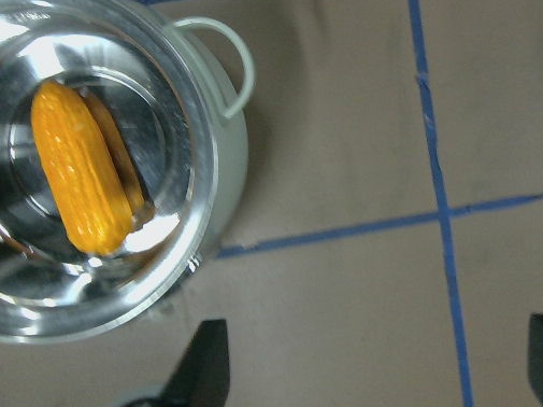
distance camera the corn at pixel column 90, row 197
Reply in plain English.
From where the picture was taken, the corn at pixel column 90, row 197 is about 36.4 centimetres away.

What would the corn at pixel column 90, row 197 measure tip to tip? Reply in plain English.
Lengthwise, the corn at pixel column 90, row 197 comes in at around 13.4 centimetres.

